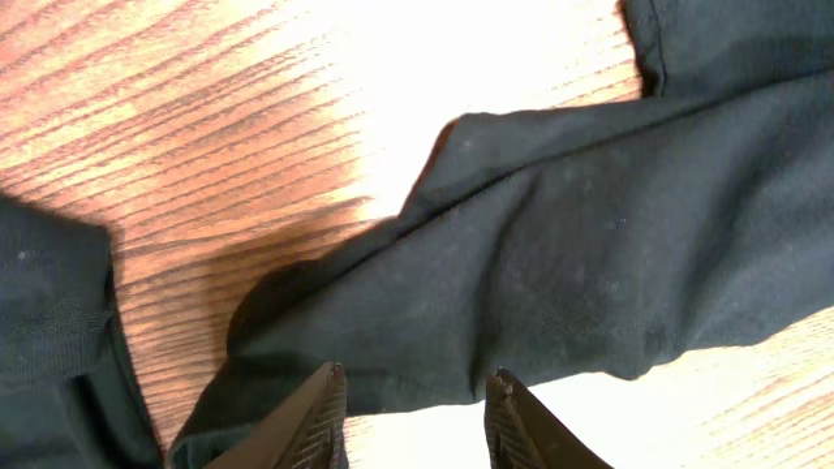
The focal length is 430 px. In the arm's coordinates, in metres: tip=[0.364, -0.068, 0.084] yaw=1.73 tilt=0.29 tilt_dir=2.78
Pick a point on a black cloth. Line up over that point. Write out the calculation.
Black cloth: pixel (609, 239)
Where the gripper would land: (388, 278)
Offset right in the picture: about 0.088 m
Offset up in the picture: about 0.017 m
Picture right, in the arm's axes = (cos(yaw), sin(yaw)) = (cos(1.73), sin(1.73)) = (-0.159, 0.987)
Picture up, in the arm's axes = (-sin(yaw), cos(yaw)) = (-0.987, -0.159)
Move = offset right * picture right + offset up * picture up = 0.088 * (-0.159, 0.987) + 0.017 * (-0.987, -0.159) = (-0.031, 0.084) m
New position = tip + move = (0.364, -0.068) + (-0.031, 0.084) = (0.333, 0.016) m
Length of the move = sqrt((-0.031)^2 + 0.084^2) = 0.090 m
Lined up to begin with (within 0.02 m)? 0.090 >= 0.02, so no
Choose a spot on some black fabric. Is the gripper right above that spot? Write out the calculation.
Black fabric: pixel (73, 414)
Where the gripper would land: (388, 278)
Offset right in the picture: about -0.125 m
Offset up in the picture: about -0.051 m
Picture right, in the arm's axes = (cos(yaw), sin(yaw)) = (cos(1.73), sin(1.73)) = (-0.159, 0.987)
Picture up, in the arm's axes = (-sin(yaw), cos(yaw)) = (-0.987, -0.159)
Move = offset right * picture right + offset up * picture up = -0.125 * (-0.159, 0.987) + (-0.051) * (-0.987, -0.159) = (0.070, -0.115) m
New position = tip + move = (0.364, -0.068) + (0.070, -0.115) = (0.434, -0.183) m
Length of the move = sqrt(0.070^2 + (-0.115)^2) = 0.135 m
Lined up (within 0.02 m)? 0.135 >= 0.02, so no
